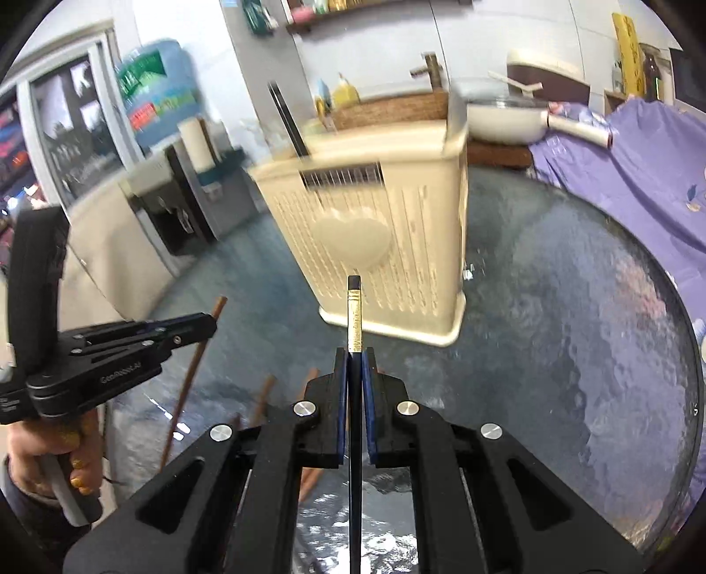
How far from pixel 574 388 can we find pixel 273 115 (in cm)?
105.1

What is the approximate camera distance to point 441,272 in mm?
164

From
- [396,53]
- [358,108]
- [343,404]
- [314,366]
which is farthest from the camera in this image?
[396,53]

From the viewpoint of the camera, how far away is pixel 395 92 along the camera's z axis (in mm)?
883

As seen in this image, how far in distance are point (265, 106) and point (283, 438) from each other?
997 mm

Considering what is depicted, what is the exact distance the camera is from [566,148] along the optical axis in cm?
44.7

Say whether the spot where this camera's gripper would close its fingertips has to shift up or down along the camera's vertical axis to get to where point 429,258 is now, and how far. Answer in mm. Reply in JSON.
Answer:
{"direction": "up", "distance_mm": 52}

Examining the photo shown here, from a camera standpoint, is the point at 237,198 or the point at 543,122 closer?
the point at 543,122

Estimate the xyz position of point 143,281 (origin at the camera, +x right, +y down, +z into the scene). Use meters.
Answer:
(-0.835, -0.014, 0.849)

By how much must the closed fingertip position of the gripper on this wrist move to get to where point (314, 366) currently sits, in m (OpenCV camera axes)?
(-0.035, 0.036, 0.101)

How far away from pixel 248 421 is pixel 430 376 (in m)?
0.157

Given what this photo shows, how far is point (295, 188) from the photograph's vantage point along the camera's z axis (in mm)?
164

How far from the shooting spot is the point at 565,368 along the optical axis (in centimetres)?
15.9

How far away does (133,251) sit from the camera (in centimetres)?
79.9

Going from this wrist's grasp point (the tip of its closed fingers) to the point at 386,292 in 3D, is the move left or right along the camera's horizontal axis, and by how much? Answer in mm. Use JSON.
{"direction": "right", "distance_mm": 24}

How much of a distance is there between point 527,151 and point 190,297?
795 mm

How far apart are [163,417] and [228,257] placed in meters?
0.291

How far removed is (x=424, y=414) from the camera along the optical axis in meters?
0.075

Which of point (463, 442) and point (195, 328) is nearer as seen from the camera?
point (463, 442)

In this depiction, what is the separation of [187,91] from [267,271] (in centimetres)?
82.6

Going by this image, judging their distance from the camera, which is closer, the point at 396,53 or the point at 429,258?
the point at 429,258

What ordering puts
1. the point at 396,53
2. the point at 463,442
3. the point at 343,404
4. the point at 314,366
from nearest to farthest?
the point at 463,442
the point at 343,404
the point at 314,366
the point at 396,53

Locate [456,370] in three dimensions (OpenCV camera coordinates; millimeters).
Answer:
(80, 67, 193)

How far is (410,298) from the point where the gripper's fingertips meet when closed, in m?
0.080

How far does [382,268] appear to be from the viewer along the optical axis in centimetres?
18.3

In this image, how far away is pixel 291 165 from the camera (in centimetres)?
15.1

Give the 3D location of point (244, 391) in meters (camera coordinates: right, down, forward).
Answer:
(-0.101, 0.099, 0.225)
